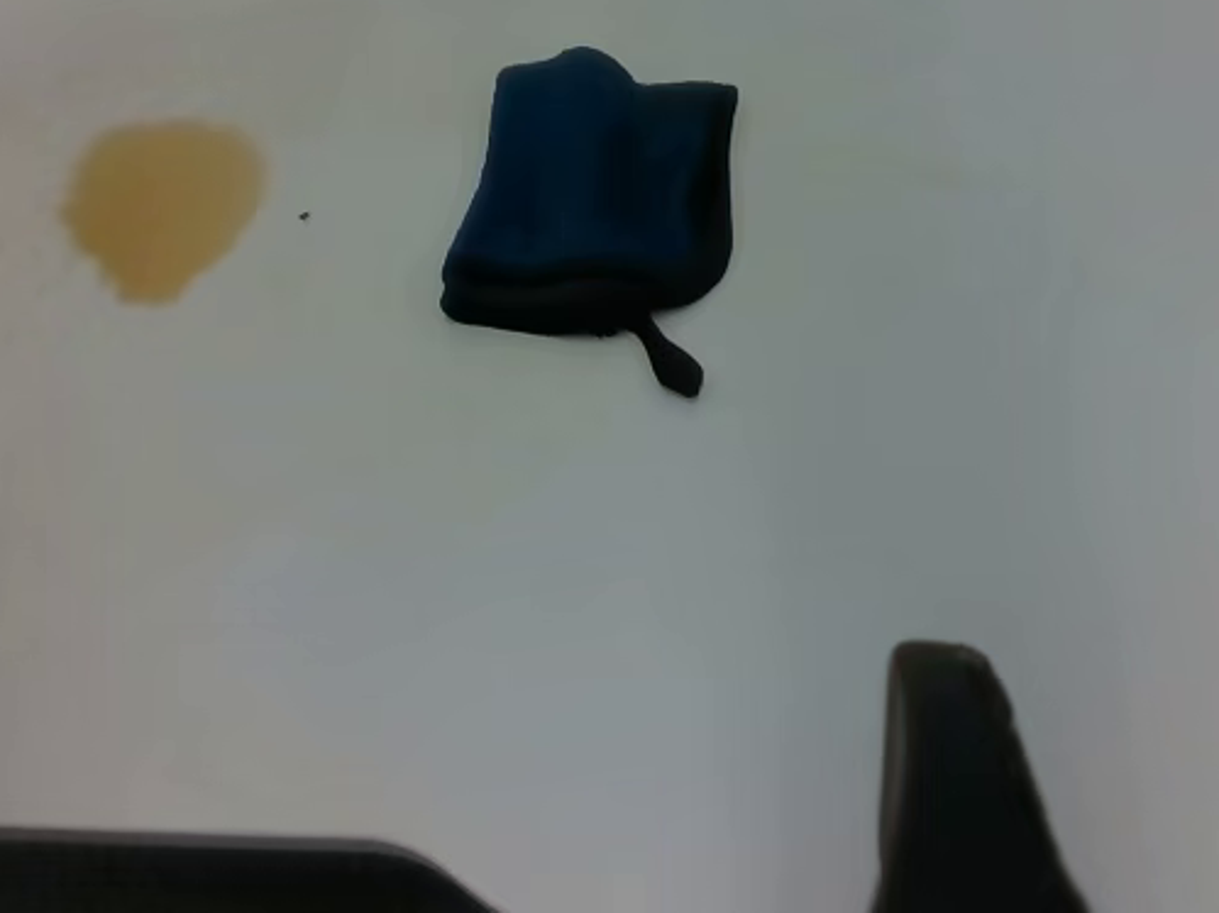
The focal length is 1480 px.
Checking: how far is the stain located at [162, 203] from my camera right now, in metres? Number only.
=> 0.605
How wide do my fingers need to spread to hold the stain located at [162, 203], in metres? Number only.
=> 0.079
